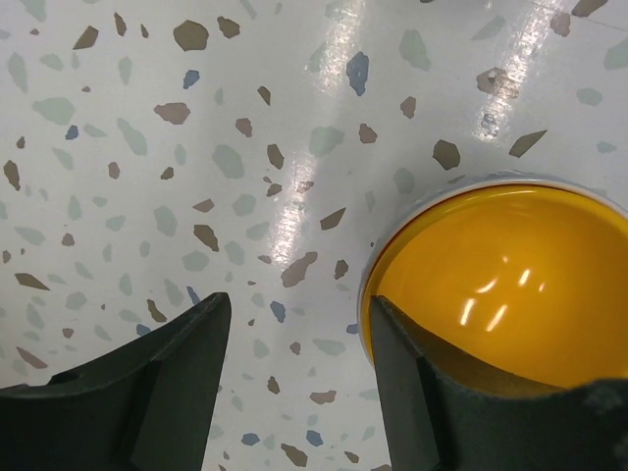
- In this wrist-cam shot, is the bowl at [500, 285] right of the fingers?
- Yep.
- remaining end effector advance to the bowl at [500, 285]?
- 1.5 cm.
